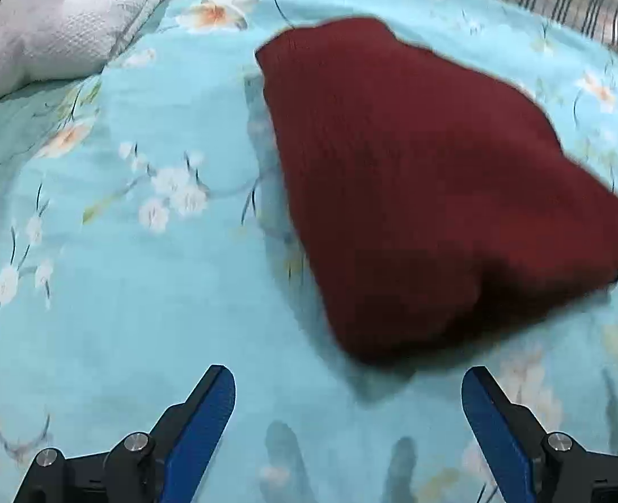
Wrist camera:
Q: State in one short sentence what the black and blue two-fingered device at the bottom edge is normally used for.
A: It is used for grasping and picking up objects.
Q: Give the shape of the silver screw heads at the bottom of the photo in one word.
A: Round
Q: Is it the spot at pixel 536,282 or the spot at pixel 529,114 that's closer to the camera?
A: the spot at pixel 536,282
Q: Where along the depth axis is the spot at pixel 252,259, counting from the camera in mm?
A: 181 millimetres
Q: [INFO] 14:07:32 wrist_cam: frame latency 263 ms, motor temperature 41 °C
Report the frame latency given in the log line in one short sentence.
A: The frame latency is 263 ms.
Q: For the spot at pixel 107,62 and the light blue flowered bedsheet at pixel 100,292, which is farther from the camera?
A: the spot at pixel 107,62
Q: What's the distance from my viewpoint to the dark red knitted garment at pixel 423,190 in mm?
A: 137 millimetres
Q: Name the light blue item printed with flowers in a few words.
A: A flowered bedsheet
